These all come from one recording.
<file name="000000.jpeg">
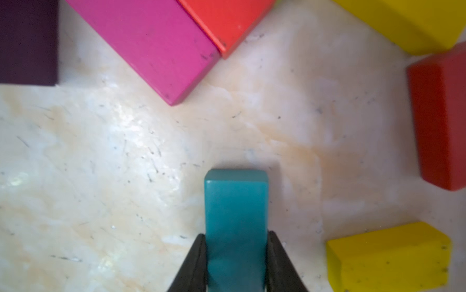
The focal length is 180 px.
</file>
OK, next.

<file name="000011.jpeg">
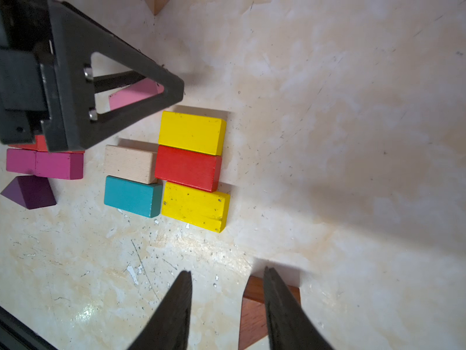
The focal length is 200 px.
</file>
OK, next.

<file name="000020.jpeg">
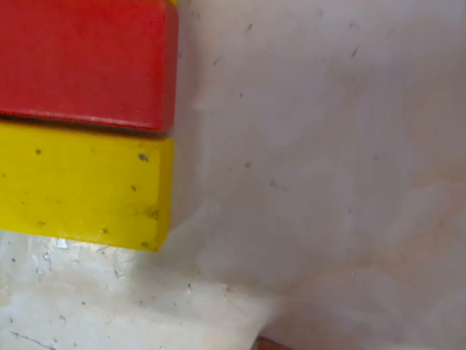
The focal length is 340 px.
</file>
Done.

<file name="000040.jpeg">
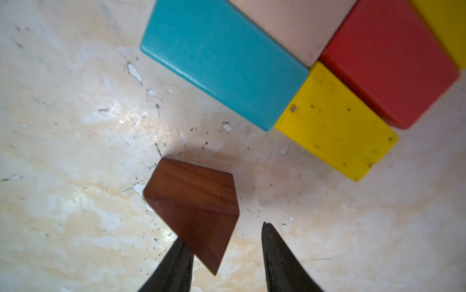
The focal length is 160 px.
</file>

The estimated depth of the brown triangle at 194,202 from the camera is 8 cm.
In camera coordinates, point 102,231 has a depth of 11 cm.
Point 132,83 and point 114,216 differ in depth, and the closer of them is point 132,83.
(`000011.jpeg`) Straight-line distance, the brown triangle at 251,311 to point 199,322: 8 cm.
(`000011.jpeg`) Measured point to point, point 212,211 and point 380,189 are 13 cm apart.
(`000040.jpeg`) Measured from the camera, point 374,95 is 7 cm away.
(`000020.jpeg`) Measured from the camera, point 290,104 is 10 cm away.
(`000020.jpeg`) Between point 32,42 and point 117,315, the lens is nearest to point 32,42.
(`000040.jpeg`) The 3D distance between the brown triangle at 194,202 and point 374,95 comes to 9 cm.
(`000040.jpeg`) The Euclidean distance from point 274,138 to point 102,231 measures 12 cm.
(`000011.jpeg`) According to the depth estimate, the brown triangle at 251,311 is 15 cm from the camera.
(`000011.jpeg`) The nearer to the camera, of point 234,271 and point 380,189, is point 380,189.
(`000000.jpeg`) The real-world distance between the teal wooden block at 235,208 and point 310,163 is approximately 5 cm.
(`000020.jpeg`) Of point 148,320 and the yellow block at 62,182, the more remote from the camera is point 148,320.
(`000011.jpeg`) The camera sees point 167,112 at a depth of 18 cm.
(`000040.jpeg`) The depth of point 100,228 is 11 cm.
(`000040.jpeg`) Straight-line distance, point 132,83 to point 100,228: 9 cm.
